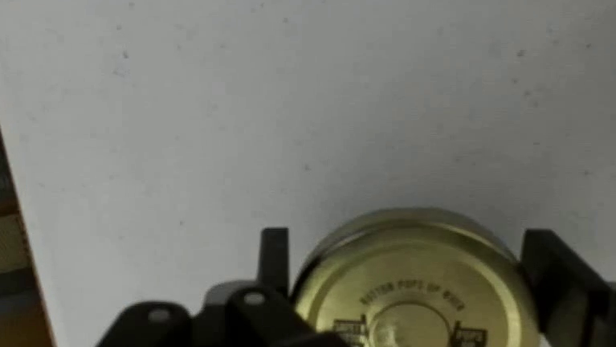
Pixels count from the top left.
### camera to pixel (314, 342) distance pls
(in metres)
0.098 metres

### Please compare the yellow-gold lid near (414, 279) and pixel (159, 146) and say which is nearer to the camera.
the yellow-gold lid near (414, 279)

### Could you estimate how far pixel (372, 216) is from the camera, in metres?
0.159 metres

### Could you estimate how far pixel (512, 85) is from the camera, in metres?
0.177 metres

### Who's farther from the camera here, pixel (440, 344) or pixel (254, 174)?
pixel (254, 174)

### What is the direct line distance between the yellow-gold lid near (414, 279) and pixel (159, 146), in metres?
0.092 metres

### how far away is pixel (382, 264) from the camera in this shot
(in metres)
0.151 metres

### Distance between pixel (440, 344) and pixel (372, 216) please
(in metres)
0.038 metres

